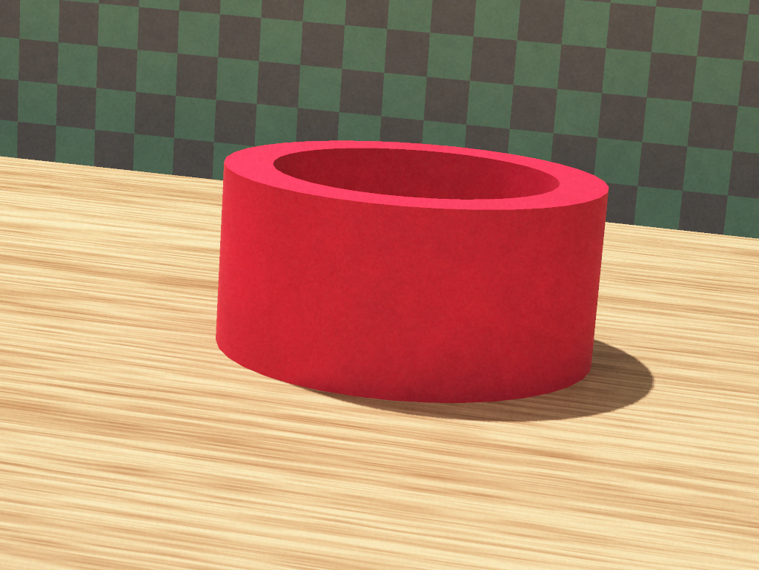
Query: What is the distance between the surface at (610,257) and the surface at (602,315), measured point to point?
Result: Approx. 8.6 cm.
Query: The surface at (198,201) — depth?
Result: Approx. 66.3 cm.
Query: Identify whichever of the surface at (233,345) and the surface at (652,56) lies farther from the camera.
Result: The surface at (652,56).
